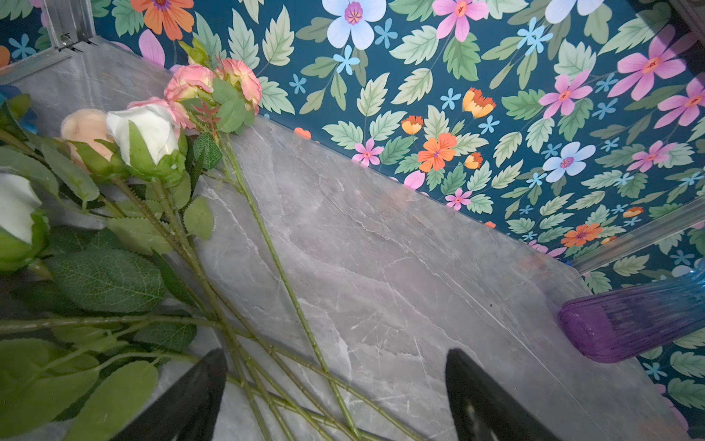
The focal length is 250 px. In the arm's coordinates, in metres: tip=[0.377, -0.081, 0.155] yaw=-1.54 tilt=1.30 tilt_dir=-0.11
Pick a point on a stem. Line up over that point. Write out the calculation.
Stem: pixel (236, 162)
Going straight down, the gripper lands at: (256, 422)
Error right in the image ≈ -0.089 m
Error up in the image ≈ 0.246 m
Image right, in the arm's axes = (cos(yaw), sin(yaw)) = (cos(-1.54), sin(-1.54)) = (0.031, -1.000)
Image up, in the arm's axes = (-sin(yaw), cos(yaw)) = (1.000, 0.031)
Move = error right × image right + error up × image up = -0.089 × (0.031, -1.000) + 0.246 × (1.000, 0.031) = (0.243, 0.097) m
Goal = tip + move = (0.377, -0.081) + (0.243, 0.097) = (0.620, 0.016) m
Distance to move = √(0.243² + 0.097²) = 0.262 m
Lined up before moving (within 0.02 m)? 0.262 ≥ 0.02, so no
